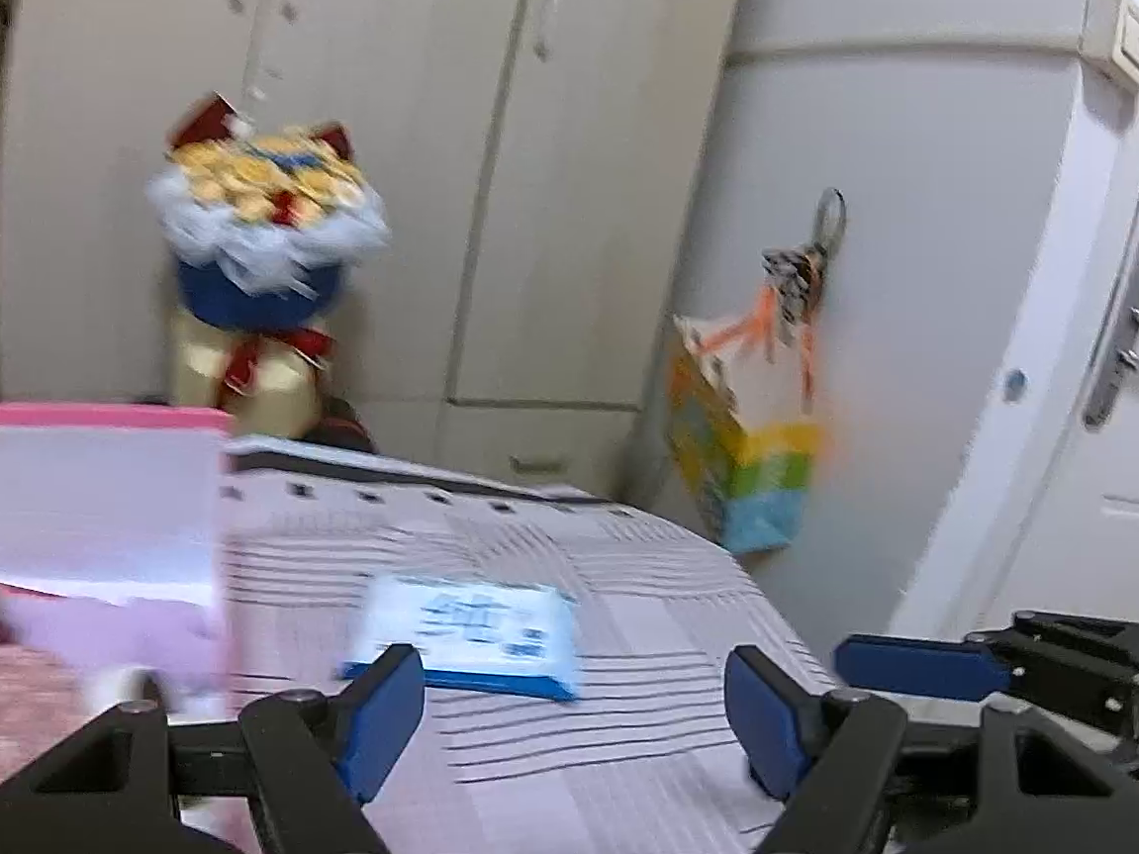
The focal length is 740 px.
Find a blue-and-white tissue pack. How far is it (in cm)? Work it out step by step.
Location: (469, 627)
Edge pixels: (357, 622), (575, 645)
Size in pixels = √((575 - 357)² + (645 - 622)²) = 219 px
Actual size ≈ 11.9 cm
Depth = focal length · actual size / size in pixels = 740 · 11.9 / 219 = 40.2 cm
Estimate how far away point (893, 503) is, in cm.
75.9
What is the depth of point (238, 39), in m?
0.759
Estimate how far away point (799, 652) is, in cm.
48.9
